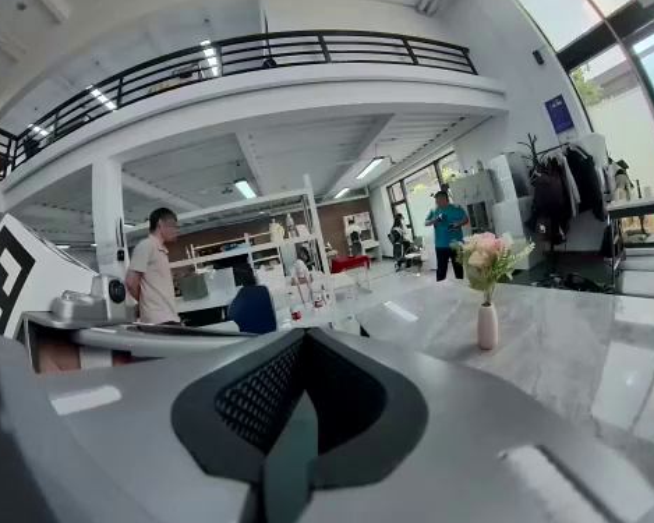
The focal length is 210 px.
Between the spot at pixel [381, 173] and the spot at pixel [393, 42], the lens is nearest to the spot at pixel [393, 42].
The range from the camera to the vase @ [488, 327] is fifty centimetres.
Of the spot at pixel [297, 34] and the spot at pixel [184, 244], the shallower in depth is the spot at pixel [297, 34].
The image puts the spot at pixel [163, 88] at a depth of one hundred fifty-four centimetres.
The range from the camera to the spot at pixel [469, 200] is three hundred twenty-three centimetres.
